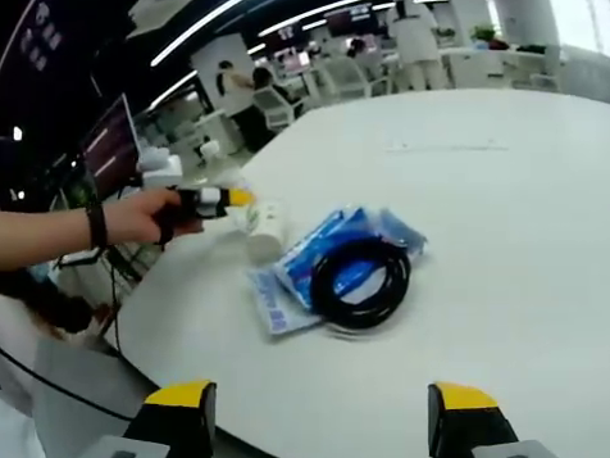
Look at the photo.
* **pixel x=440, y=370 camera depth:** 193 mm
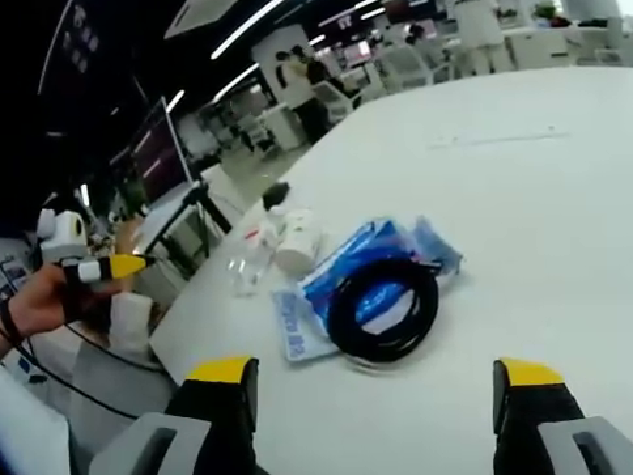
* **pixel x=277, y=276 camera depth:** 423 mm
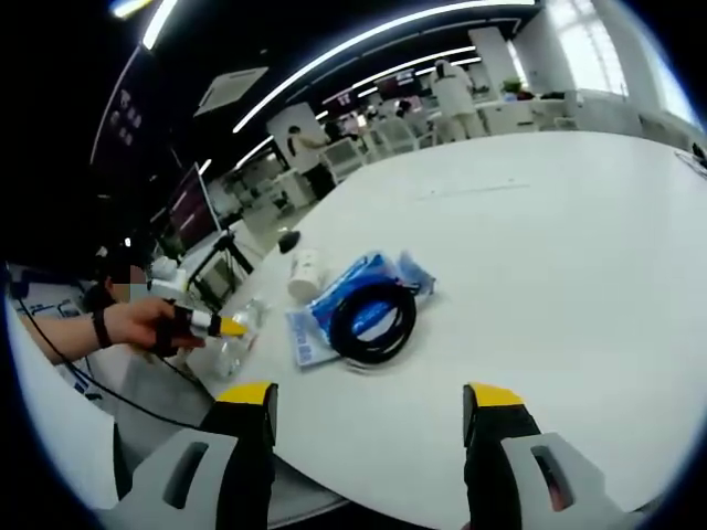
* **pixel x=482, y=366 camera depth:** 194 mm
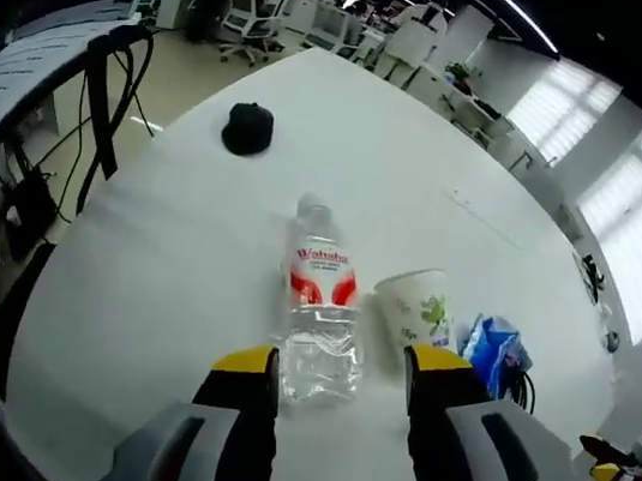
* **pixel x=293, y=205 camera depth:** 269 mm
